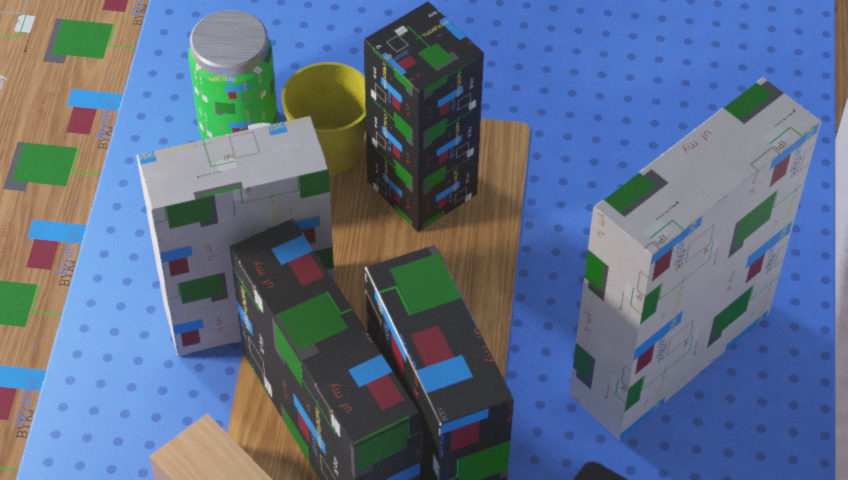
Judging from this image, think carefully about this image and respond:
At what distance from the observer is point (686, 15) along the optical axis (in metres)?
1.99

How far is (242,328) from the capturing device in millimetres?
1699

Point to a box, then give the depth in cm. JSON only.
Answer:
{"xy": [689, 255], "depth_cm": 152.8}

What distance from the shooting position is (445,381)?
1.50m

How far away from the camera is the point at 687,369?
1706mm

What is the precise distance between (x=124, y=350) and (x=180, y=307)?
9.6 cm

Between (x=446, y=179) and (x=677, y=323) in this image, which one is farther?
(x=446, y=179)

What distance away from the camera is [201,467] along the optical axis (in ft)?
5.34

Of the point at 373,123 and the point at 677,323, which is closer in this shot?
the point at 677,323

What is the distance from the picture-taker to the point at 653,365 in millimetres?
1634

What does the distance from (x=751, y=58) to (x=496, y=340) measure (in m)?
0.43

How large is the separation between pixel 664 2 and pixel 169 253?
0.65 m

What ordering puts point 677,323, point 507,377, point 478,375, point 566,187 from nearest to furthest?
point 478,375
point 677,323
point 507,377
point 566,187

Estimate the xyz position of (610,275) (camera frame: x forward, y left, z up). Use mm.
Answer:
(1538, -147, -28)

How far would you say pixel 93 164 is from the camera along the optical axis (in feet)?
9.38

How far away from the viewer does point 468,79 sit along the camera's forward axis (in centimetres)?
169.8

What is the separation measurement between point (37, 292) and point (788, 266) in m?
1.27

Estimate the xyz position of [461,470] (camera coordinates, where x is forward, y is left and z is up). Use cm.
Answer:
(154.4, -3.0, -18.3)
